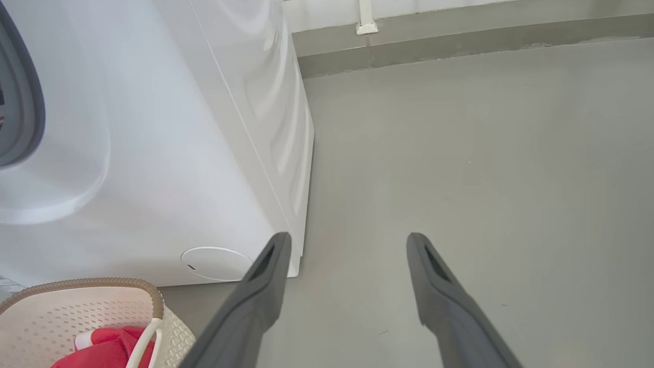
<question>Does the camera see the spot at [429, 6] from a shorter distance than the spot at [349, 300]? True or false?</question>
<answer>False</answer>
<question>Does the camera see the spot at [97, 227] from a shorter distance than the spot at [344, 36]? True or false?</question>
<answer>True</answer>
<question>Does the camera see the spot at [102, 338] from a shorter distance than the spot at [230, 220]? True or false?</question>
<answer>False</answer>
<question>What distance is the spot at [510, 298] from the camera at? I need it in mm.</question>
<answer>385</answer>
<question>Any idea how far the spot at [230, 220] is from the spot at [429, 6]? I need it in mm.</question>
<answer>1033</answer>
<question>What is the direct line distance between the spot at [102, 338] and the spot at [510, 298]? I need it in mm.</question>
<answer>573</answer>
